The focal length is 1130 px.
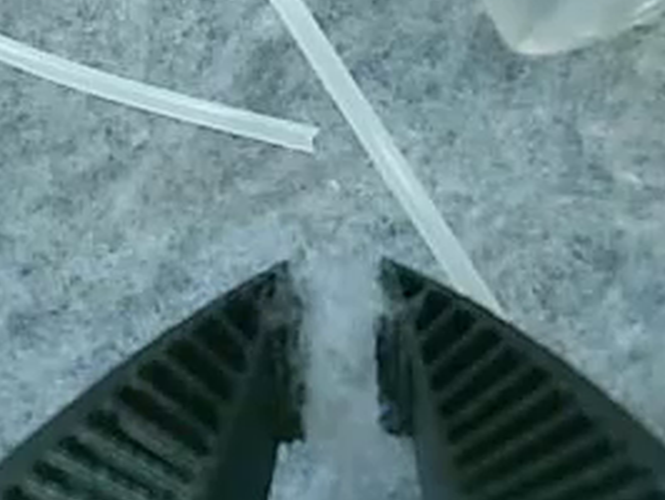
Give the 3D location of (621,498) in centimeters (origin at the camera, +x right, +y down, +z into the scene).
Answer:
(2.3, 1.9, 9.2)

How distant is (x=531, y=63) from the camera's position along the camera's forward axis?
0.426ft

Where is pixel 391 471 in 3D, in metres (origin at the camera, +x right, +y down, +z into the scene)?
(0.007, 0.026, 0.139)

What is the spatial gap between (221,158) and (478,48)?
3.5 centimetres

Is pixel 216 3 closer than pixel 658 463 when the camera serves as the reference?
No

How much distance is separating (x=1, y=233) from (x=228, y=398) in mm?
56

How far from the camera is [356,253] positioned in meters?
0.138

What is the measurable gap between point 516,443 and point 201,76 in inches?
2.56

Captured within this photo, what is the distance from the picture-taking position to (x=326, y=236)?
0.139 metres

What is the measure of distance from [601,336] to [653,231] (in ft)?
0.044

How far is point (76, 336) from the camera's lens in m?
0.149

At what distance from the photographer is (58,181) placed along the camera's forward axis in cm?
14.8

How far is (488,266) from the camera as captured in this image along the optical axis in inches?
5.25

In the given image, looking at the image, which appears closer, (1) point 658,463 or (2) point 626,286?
(1) point 658,463

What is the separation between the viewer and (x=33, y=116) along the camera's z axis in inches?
5.83

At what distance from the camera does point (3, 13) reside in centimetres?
14.8

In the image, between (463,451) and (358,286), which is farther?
(358,286)

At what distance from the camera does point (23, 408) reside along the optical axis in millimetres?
152

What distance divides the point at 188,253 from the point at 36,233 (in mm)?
22

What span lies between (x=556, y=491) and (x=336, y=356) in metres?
0.050

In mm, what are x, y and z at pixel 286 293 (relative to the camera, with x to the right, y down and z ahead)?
(-5, 5, 133)
